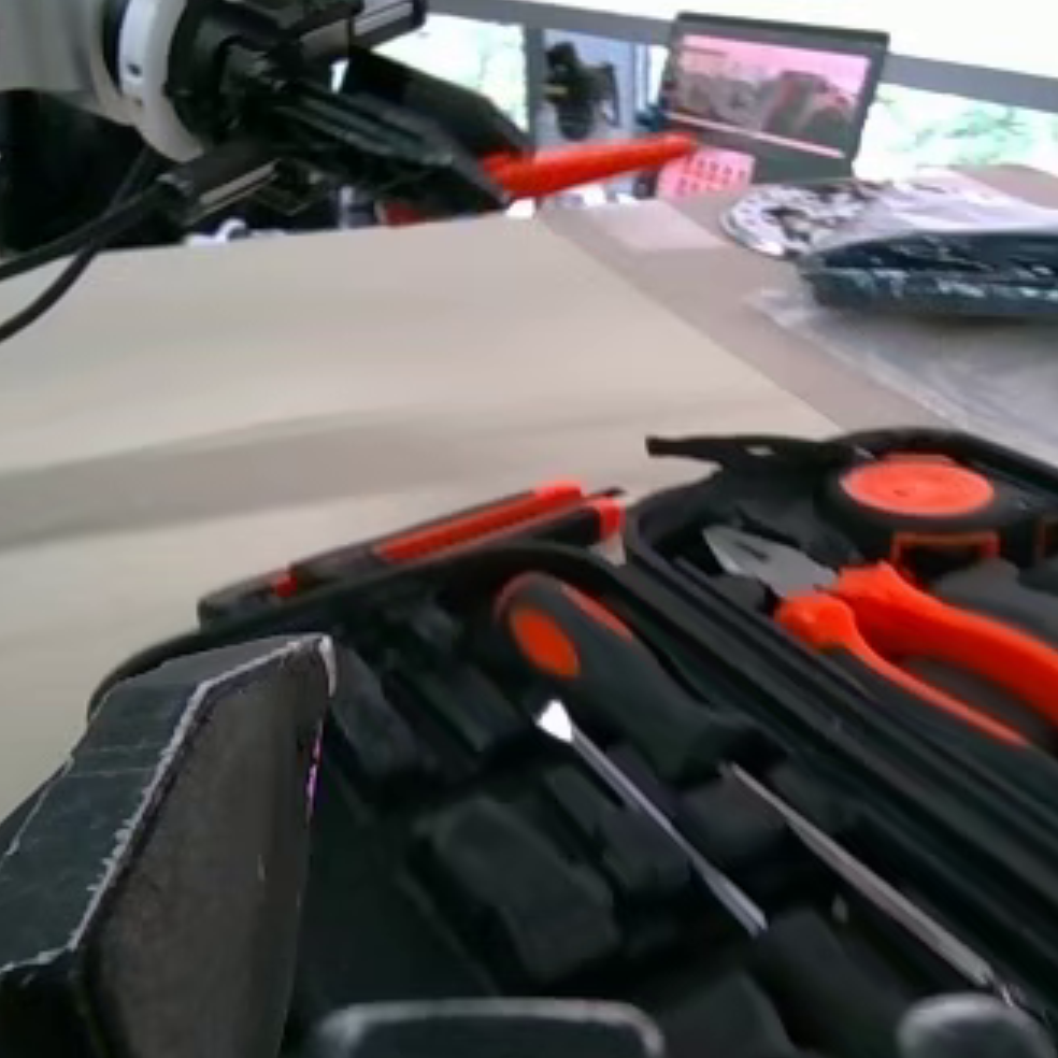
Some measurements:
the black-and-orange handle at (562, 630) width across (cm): 2.5
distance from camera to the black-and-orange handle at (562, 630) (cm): 32.5
